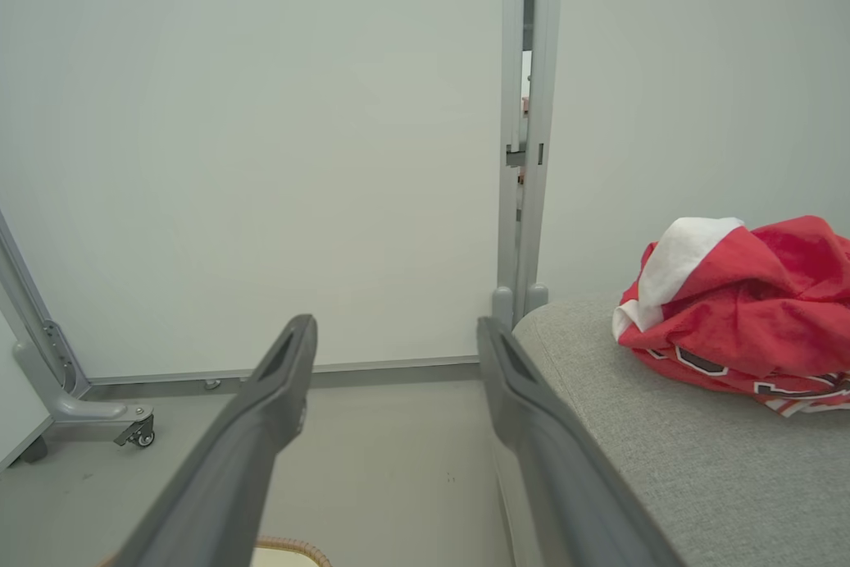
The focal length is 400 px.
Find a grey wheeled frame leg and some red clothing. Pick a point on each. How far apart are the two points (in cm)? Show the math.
Grey wheeled frame leg: pixel (71, 411), depth ≈ 75.3 cm
Red clothing: pixel (760, 314), depth ≈ 24.8 cm
Gap across the image ≈ 87.1 cm
Depth gap = 75.3 - 24.8 = 50.5 cm
Total distance = sqrt(gap across the image^2 + depth gap^2) = sqrt(87.1^2 + 50.5^2) = 100.7 cm
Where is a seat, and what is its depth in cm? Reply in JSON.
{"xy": [766, 489], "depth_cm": 23.0}
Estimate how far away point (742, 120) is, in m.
0.618
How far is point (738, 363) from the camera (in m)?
0.258
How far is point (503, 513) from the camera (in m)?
0.587
